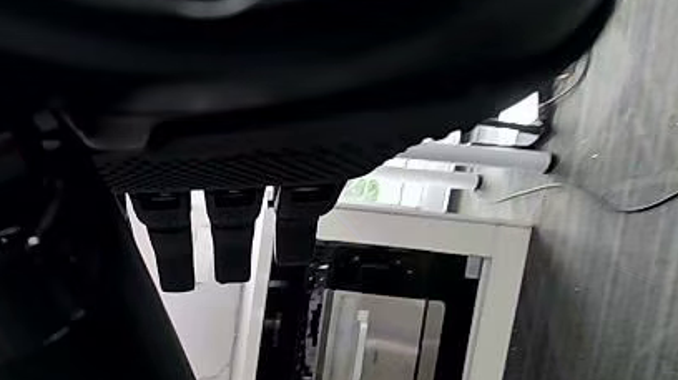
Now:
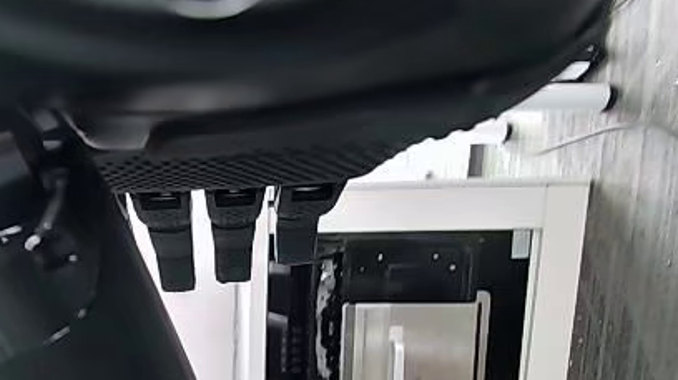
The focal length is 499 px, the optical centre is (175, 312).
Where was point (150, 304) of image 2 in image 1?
on the gripper
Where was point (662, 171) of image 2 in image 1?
[579, 221]
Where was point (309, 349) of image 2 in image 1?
[298, 330]
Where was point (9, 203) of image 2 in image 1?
on the gripper
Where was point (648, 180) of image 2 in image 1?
[570, 226]
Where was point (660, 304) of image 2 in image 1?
[569, 319]
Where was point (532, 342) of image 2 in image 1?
[475, 346]
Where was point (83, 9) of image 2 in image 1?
on the gripper
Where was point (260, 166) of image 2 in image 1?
on the gripper
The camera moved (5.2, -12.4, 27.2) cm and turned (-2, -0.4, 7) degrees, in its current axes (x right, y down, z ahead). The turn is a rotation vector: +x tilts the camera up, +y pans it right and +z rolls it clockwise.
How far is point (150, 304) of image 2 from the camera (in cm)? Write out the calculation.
In image 1: it moves with the camera, so can't triangulate
Estimated depth ~ 6.7 cm
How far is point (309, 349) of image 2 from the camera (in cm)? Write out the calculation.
In image 1: (298, 330)
Lens distortion: small
With the camera's turn undone = (298, 330) rotated by (2, 0.4, -7) degrees = (302, 297)
Disparity in y = 297 - 349 = -52 px
Pixels from centre = 297 - 312 = -15 px
Depth = (focal length * move down - pixels from centre * move ahead) / disparity = (499 * (-12.4) - (-15) * 27.2) / (-52) = (-6187.6 - (-408)) / (-52) = -5779.6 / (-52) = 111.1 cm
